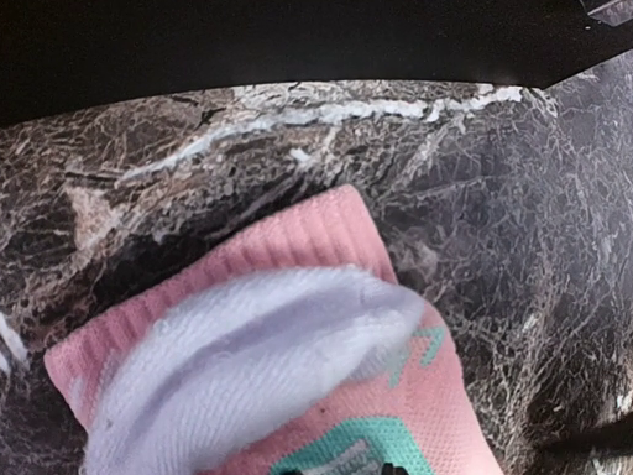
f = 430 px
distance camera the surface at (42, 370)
Roughly 7.9cm.
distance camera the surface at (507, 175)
Roughly 14.1cm.
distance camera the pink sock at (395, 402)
Roughly 9.5cm.
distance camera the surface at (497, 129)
Roughly 14.3cm.
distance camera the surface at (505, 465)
Roughly 12.4cm.
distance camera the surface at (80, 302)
Roughly 8.5cm.
